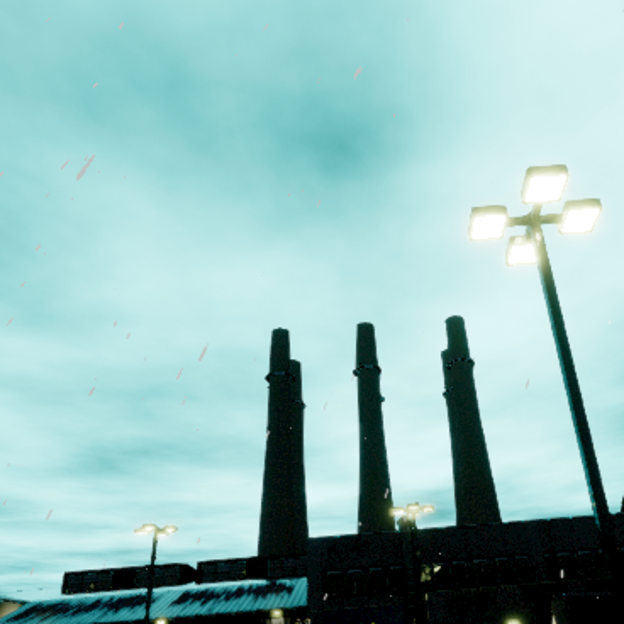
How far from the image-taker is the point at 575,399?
320 inches

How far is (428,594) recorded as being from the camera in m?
27.7

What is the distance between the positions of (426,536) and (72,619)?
2686cm

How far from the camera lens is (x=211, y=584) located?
4667 centimetres

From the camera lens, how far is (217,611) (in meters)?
38.1

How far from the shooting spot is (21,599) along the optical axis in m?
48.5

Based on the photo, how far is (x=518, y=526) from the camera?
36.1 meters

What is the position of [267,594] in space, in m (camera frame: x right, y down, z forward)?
(-3.41, 22.29, 40.61)

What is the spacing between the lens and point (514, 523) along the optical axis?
3630 cm

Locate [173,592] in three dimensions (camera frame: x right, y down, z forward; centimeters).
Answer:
(-1118, 2342, 4401)

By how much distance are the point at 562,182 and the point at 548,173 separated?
343 mm

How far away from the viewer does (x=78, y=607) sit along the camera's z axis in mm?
42963

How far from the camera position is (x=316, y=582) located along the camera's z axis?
36327mm

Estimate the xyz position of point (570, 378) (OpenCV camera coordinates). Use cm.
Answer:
(428, 112, 833)
